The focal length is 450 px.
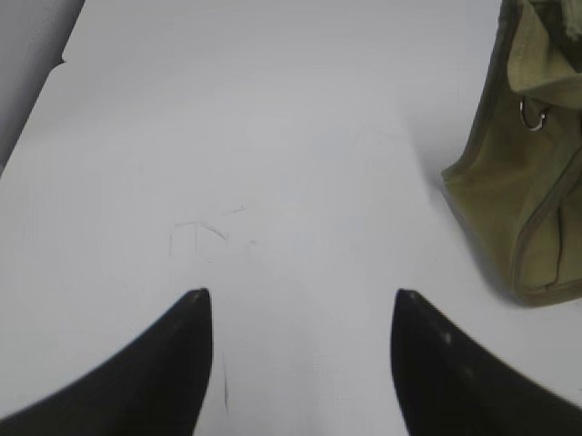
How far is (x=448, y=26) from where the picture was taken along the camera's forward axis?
0.694 m

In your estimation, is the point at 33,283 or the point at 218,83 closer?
the point at 33,283

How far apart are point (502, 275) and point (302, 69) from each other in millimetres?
402

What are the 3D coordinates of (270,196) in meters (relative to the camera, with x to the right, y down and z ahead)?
(-0.023, -0.007, 0.492)

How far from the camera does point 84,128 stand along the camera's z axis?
591mm

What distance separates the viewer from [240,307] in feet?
1.332

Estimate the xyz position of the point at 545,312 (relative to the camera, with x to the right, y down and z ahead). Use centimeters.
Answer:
(21.6, 9.3, 38.3)

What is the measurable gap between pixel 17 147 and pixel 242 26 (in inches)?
15.04

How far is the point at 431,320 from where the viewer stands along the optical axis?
0.324ft

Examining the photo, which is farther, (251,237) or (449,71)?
(449,71)

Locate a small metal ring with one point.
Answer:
(532, 116)

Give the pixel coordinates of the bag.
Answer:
[518, 201]

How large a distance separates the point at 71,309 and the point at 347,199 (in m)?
0.290

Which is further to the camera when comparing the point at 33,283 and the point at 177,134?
the point at 177,134

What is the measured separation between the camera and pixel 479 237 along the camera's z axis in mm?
413

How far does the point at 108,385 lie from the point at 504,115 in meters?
0.353

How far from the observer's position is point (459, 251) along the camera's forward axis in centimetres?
42.9

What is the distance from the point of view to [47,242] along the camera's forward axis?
0.469 m

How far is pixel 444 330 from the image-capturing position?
9.5 cm
